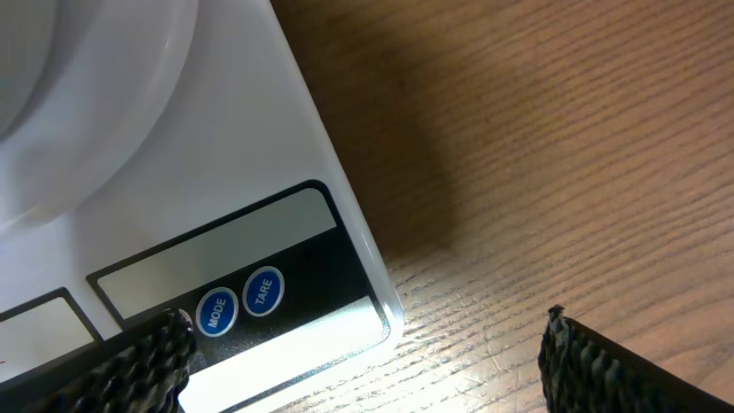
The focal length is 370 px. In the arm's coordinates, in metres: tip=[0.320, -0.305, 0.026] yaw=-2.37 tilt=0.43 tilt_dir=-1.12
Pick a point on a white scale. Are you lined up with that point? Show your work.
White scale: pixel (179, 207)
Going straight down, the gripper lands at: (358, 315)
Gap right in the image ≈ -0.048 m
Gap up in the image ≈ 0.033 m
Image right, in the arm's axes = (cos(yaw), sin(yaw)) = (cos(-2.37), sin(-2.37)) = (-0.717, -0.697)
Image up, in the arm's axes = (-sin(yaw), cos(yaw)) = (0.697, -0.717)
Move = gap right × image right + gap up × image up = -0.048 × (-0.717, -0.697) + 0.033 × (0.697, -0.717) = (0.057, 0.010) m
New position = tip + move = (0.320, -0.305) + (0.057, 0.010) = (0.377, -0.295) m
Length of the move = √(0.057² + 0.010²) = 0.058 m
Lined up (within 0.02 m)? 0.058 ≥ 0.02, so no
